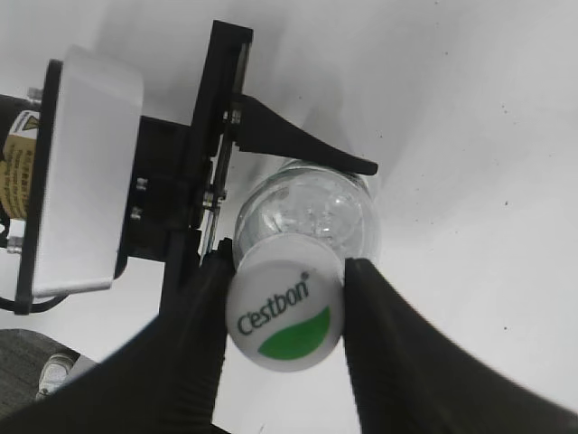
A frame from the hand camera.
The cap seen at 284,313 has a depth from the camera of 11.5cm.
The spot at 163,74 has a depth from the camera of 28.1cm.
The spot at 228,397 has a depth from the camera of 32.4cm.
